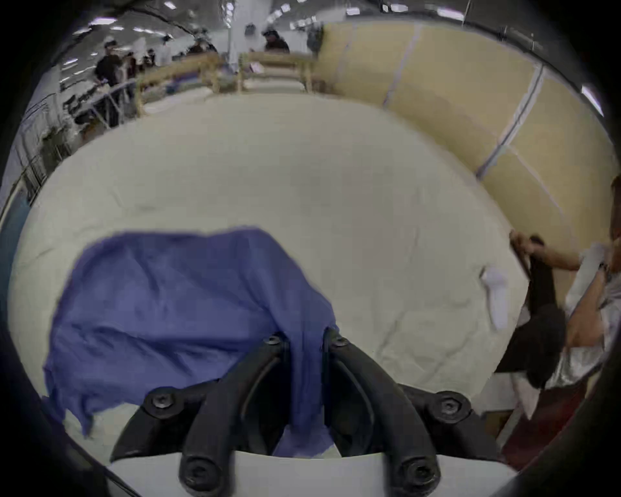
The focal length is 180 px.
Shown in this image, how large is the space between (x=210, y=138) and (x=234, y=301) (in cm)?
36.6

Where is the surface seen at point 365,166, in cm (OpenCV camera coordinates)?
(11.2, -17.0, 34.0)

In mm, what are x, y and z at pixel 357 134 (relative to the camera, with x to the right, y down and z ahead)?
(129, -315, 433)

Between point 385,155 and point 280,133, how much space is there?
0.257m

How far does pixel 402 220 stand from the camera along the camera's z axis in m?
0.271

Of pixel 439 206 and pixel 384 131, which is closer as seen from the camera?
pixel 439 206

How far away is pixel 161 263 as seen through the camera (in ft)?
0.473

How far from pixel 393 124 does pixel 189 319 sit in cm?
89.0

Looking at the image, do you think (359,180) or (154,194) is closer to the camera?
(154,194)

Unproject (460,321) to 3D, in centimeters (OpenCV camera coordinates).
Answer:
(21.3, 10.2, 19.3)

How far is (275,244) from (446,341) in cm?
24.6

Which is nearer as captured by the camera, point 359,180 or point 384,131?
point 359,180

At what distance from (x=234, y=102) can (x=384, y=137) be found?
0.526 metres

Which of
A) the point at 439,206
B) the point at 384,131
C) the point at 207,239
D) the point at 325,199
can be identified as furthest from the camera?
the point at 384,131

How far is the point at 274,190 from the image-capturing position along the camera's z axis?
253 millimetres

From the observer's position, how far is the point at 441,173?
44.2 centimetres

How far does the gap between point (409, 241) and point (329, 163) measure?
19.7 cm

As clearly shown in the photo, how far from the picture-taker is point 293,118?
0.424 m

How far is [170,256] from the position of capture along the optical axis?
14.7 cm

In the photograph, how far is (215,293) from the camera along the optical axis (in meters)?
0.139

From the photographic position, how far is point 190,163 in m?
0.261

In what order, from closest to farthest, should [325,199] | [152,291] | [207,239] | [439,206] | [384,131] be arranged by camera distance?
1. [152,291]
2. [207,239]
3. [325,199]
4. [439,206]
5. [384,131]

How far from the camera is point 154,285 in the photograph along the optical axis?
131 millimetres
